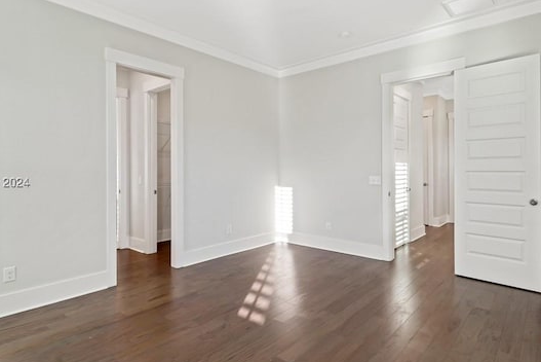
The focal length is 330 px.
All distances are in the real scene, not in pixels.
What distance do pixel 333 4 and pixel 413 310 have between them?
306cm

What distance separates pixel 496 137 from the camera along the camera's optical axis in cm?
347

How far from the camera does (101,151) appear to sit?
3514 mm

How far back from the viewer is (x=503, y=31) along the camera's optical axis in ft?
11.6

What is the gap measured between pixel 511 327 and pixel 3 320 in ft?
13.5

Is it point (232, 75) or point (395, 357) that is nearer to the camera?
point (395, 357)

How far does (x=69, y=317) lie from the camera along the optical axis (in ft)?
9.39

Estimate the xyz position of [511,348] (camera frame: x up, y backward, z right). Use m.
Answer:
(-1.16, -2.27, 1.68)

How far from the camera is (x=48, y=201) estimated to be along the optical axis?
316cm

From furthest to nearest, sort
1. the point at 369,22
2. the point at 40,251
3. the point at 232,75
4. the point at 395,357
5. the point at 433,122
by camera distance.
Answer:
the point at 433,122 > the point at 232,75 > the point at 369,22 > the point at 40,251 > the point at 395,357

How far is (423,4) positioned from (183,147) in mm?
3159

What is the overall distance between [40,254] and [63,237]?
23cm

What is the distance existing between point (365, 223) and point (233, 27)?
3.11 meters

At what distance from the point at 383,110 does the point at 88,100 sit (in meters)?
3.54

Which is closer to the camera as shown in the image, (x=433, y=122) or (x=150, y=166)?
(x=150, y=166)

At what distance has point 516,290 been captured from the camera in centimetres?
333

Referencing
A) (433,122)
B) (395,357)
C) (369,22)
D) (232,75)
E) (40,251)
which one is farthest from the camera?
(433,122)

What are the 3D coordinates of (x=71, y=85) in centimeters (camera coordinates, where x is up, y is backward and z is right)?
(92, -329, -193)

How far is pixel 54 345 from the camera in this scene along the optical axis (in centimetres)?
241

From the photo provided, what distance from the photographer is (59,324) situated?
8.98 feet

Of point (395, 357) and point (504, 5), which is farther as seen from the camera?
point (504, 5)

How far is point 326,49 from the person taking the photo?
4717 mm

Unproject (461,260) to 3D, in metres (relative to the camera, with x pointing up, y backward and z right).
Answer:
(-0.91, -3.76, 2.19)
